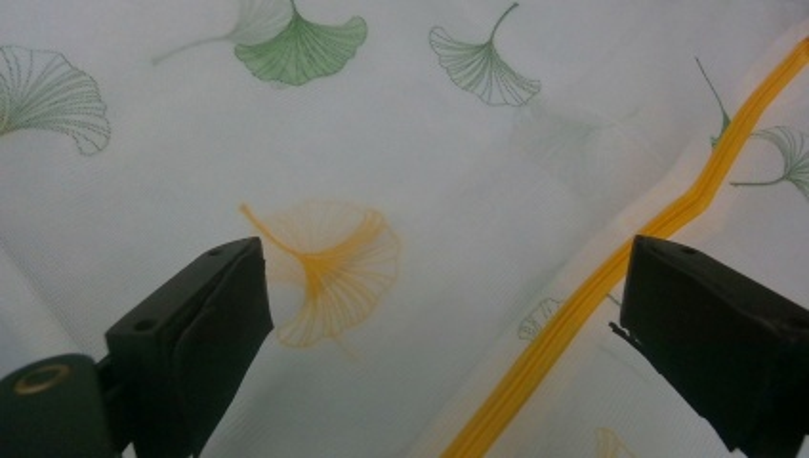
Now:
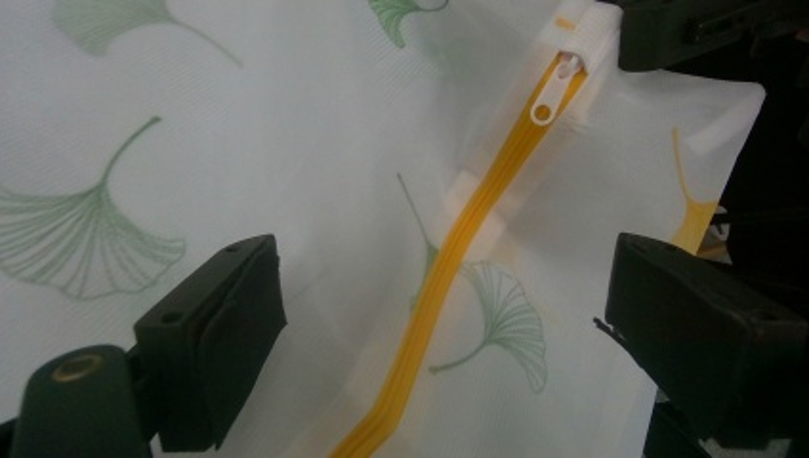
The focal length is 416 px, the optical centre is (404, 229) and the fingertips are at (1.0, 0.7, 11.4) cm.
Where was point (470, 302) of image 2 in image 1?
[769, 151]
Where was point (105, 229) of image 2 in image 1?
[496, 68]
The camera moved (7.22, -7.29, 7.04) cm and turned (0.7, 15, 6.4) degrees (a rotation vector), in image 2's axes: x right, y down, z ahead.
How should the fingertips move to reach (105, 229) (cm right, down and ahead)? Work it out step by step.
In image 1: (496, 68)
Lens distortion: small
With the camera's turn undone = (496, 68) rotated by (-0.7, -15, -6.4) degrees = (368, 74)
Parallax in x = 368 - 105 = 263 px
Pixels from centre = 368 - 404 = -36 px
Depth = (focal length * move right - pixels from centre * move ahead) / parallax = (416 * 7.22 - (-36) * 7.04) / 263 = (3003.52 - (-253.44)) / 263 = 3256.96 / 263 = 12.4 cm
Right of the camera = (x - centre x) * depth / focal length = (105 - 404) * 12.4 / 416 = -8.9 cm
Down from the camera = (y - centre y) * depth / focal length = (229 - 229) * 12.4 / 416 = 0.0 cm
From the fingertips = (right, down, depth) - fingertips = (-8.9, 0.0, 12.4) - (1.0, 0.7, 11.4) = (-9.9, -0.7, 1.0) cm
Would closing now pinch that exact spot? no
